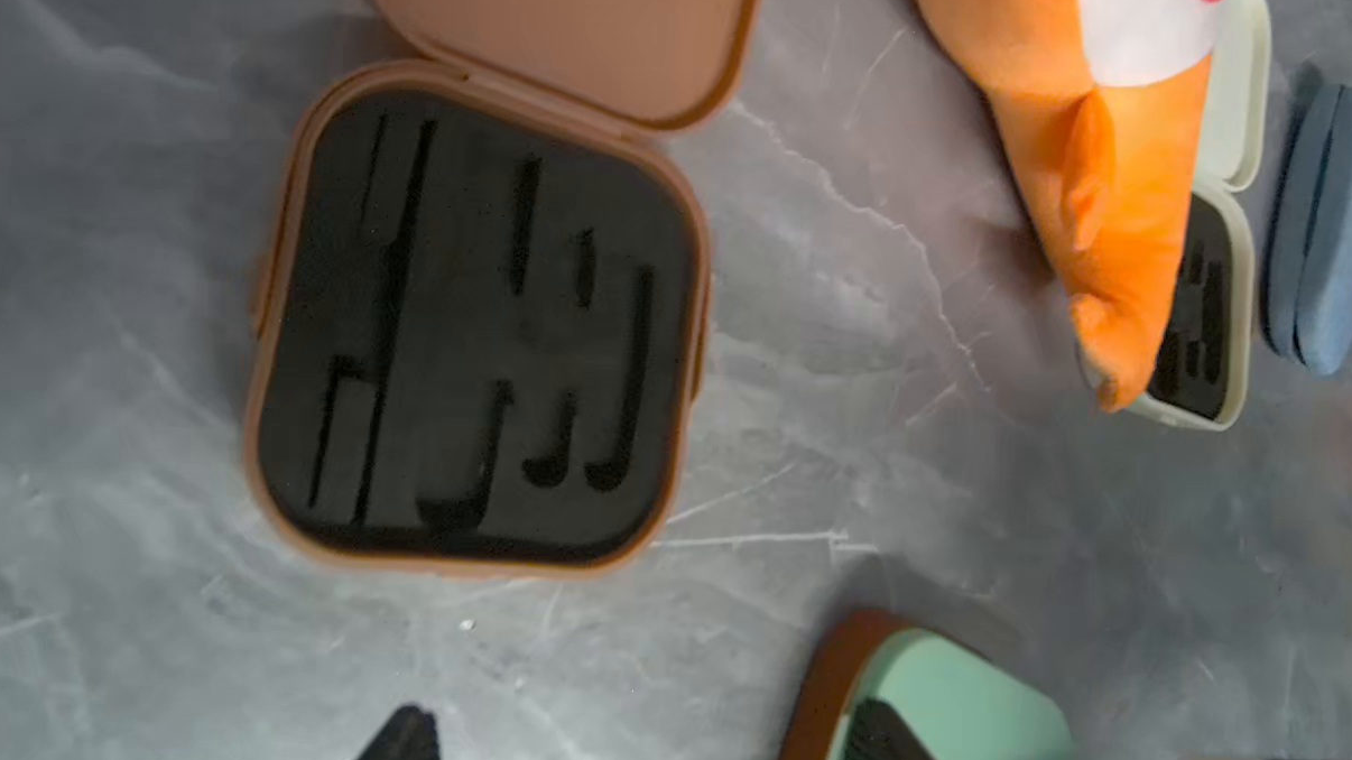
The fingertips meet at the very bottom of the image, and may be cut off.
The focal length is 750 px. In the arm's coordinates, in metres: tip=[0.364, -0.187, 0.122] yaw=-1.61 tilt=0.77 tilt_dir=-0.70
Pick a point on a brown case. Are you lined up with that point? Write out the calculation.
Brown case: pixel (475, 323)
Going straight down, the gripper lands at: (439, 578)
Error right in the image ~ 0.004 m
Error up in the image ~ 0.058 m
Image right, in the arm's axes = (cos(yaw), sin(yaw)) = (cos(-1.61), sin(-1.61)) = (-0.039, -0.999)
Image up, in the arm's axes = (-sin(yaw), cos(yaw)) = (0.999, -0.039)
Move = error right * image right + error up * image up = 0.004 * (-0.039, -0.999) + 0.058 * (0.999, -0.039) = (0.058, -0.006) m
Target = tip + move = (0.364, -0.187) + (0.058, -0.006) = (0.422, -0.193) m
Length of the move = sqrt(0.058**2 + (-0.006)**2) = 0.058 m
Lined up (within 0.02 m)? 0.058 >= 0.02, so no
